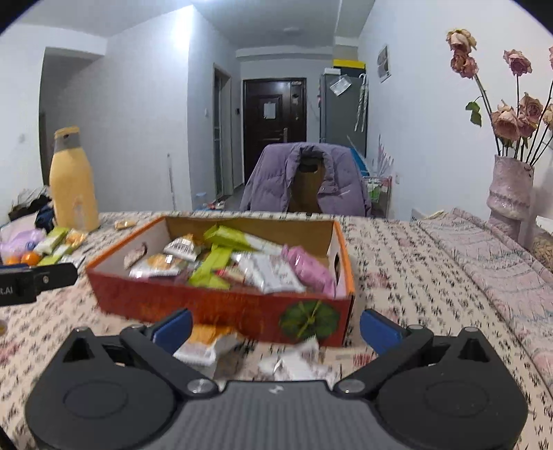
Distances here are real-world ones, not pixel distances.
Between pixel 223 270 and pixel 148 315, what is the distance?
0.109 meters

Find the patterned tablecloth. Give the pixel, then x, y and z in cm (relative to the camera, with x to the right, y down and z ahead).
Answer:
(397, 263), at (21.7, 2.3, 43.0)

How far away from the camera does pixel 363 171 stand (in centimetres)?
220.5

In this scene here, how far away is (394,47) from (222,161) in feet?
9.765

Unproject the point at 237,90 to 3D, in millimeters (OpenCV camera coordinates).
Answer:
(-698, -2819, 3872)

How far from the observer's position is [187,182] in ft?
8.810

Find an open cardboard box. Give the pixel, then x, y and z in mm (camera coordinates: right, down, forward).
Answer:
(221, 308), at (-56, 57, 247)

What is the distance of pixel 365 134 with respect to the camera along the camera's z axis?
2661mm

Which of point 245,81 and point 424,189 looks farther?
point 245,81

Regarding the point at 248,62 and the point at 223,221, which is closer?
the point at 223,221

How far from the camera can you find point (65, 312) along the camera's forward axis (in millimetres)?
278

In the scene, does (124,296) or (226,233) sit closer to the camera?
(124,296)

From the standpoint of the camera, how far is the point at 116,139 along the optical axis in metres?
2.495

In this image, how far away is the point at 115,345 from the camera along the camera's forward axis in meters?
0.074

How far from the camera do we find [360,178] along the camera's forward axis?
1154mm

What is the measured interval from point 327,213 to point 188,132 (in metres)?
2.105

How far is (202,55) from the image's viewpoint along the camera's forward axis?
239.1 centimetres

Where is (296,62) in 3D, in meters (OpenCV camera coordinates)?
(0.333, -3.330, 3.666)

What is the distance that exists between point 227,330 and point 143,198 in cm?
307.9
